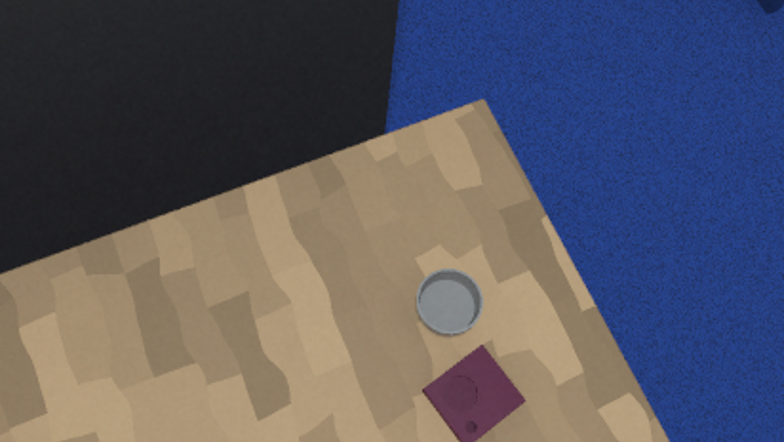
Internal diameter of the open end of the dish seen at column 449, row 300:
0.058 metres
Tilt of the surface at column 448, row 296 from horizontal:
0°
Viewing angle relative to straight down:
22°
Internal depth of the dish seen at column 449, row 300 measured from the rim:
0.021 metres
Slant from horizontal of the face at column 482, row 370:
1°
